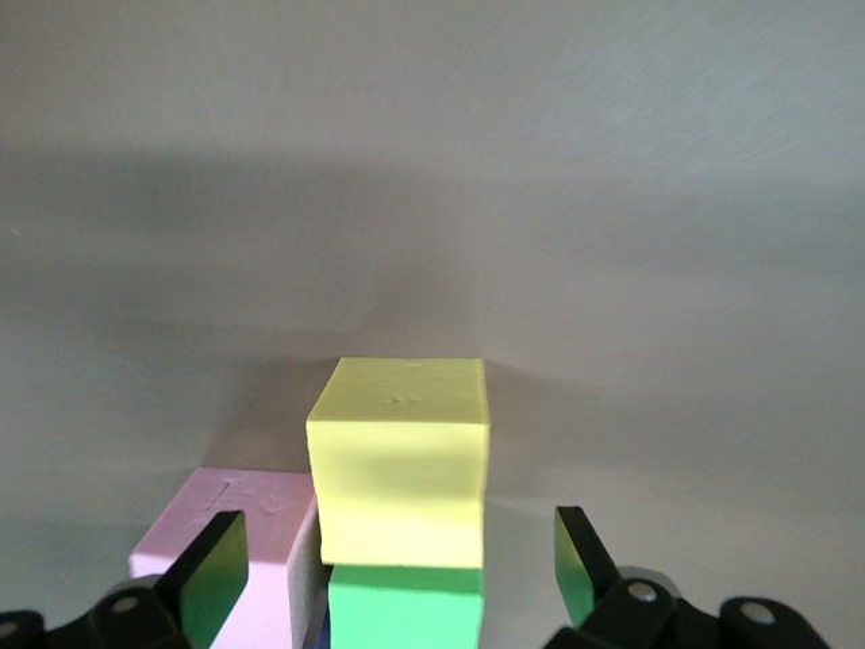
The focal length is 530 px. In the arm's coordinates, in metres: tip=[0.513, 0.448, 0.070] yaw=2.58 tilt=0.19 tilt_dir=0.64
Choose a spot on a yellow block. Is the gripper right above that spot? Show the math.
Yellow block: pixel (400, 459)
Spot straight below the gripper: (405, 495)
Error right in the image ≈ -0.001 m
Error up in the image ≈ 0.013 m
Image right, in the arm's axes = (cos(yaw), sin(yaw)) = (cos(2.58), sin(2.58)) = (-0.846, 0.533)
Image up, in the arm's axes = (-sin(yaw), cos(yaw)) = (-0.533, -0.846)
Move = error right × image right + error up × image up = -0.001 × (-0.846, 0.533) + 0.013 × (-0.533, -0.846) = (-0.006, -0.012) m
New position = tip + move = (0.513, 0.448) + (-0.006, -0.012) = (0.507, 0.436) m
Distance to move = √((-0.006)² + (-0.012)²) = 0.013 m
Lined up (within 0.02 m)? 0.013 < 0.02, so yes
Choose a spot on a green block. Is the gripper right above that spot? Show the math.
Green block: pixel (406, 601)
Spot straight below the gripper: (405, 495)
Error right in the image ≈ -0.001 m
Error up in the image ≈ -0.045 m
Image right, in the arm's axes = (cos(yaw), sin(yaw)) = (cos(2.58), sin(2.58)) = (-0.846, 0.533)
Image up, in the arm's axes = (-sin(yaw), cos(yaw)) = (-0.533, -0.846)
Move = error right × image right + error up × image up = -0.001 × (-0.846, 0.533) + (-0.045) × (-0.533, -0.846) = (0.025, 0.038) m
New position = tip + move = (0.513, 0.448) + (0.025, 0.038) = (0.538, 0.486) m
Distance to move = √(0.025² + 0.038²) = 0.045 m
Lined up (within 0.02 m)? 0.045 ≥ 0.02, so no
